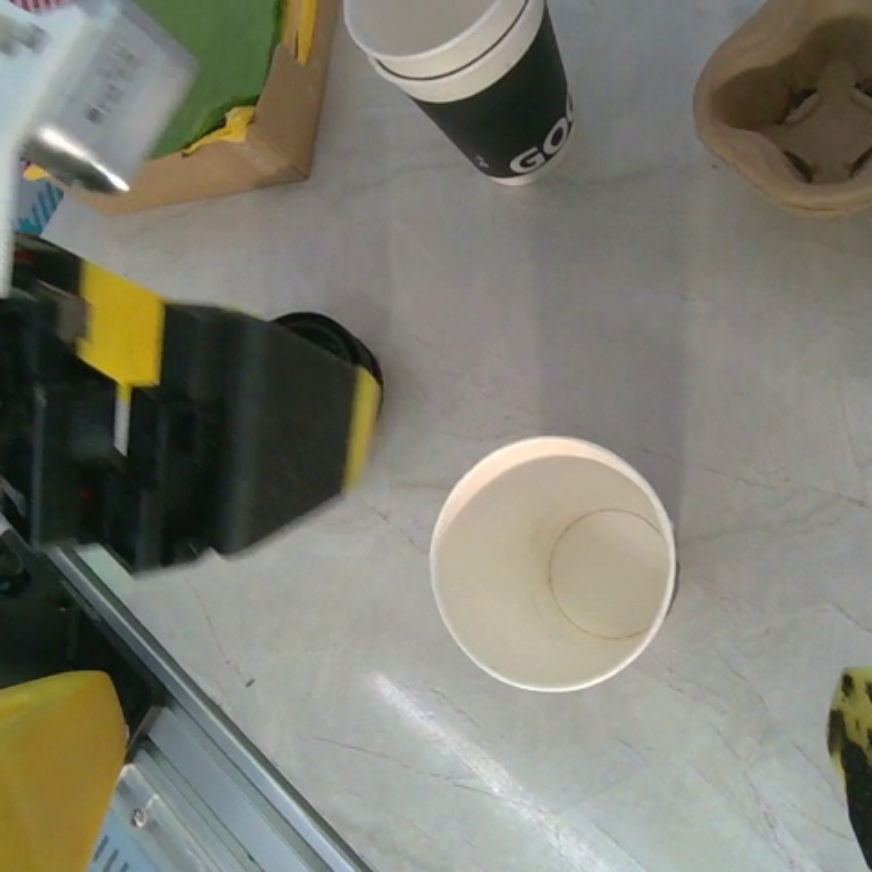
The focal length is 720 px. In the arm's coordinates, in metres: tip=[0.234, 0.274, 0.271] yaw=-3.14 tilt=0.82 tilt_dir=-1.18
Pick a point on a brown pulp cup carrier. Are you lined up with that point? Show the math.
Brown pulp cup carrier: at (831, 99)
Spot straight below the gripper: (684, 662)
Offset right in the picture ≈ 0.093 m
Offset up in the picture ≈ 0.258 m
Picture right, in the arm's axes = (cos(yaw), sin(yaw)) = (cos(-3.14), sin(-3.14)) = (-1.000, -0.002)
Picture up, in the arm's axes = (-sin(yaw), cos(yaw)) = (0.002, -1.000)
Move = offset right · picture right + offset up · picture up = 0.093 · (-1.000, -0.002) + 0.258 · (0.002, -1.000) = (-0.092, -0.258) m
Goal = tip + move = (0.234, 0.274) + (-0.092, -0.258) = (0.142, 0.016) m
Length of the move = √((-0.092)² + (-0.258)²) = 0.274 m
Lined up (within 0.02 m)? 0.274 ≥ 0.02, so no
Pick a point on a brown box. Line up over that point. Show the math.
Brown box: at (275, 155)
Spot straight below the gripper: (684, 662)
Offset right in the picture ≈ -0.222 m
Offset up in the picture ≈ 0.310 m
Picture right, in the arm's axes = (cos(yaw), sin(yaw)) = (cos(-3.14), sin(-3.14)) = (-1.000, -0.002)
Picture up, in the arm's axes = (-sin(yaw), cos(yaw)) = (0.002, -1.000)
Move = offset right · picture right + offset up · picture up = -0.222 · (-1.000, -0.002) + 0.310 · (0.002, -1.000) = (0.223, -0.310) m
Goal = tip + move = (0.234, 0.274) + (0.223, -0.310) = (0.457, -0.036) m
Length of the move = √(0.223² + (-0.310)²) = 0.382 m
Lined up to begin with (within 0.02 m)? 0.382 ≥ 0.02, so no
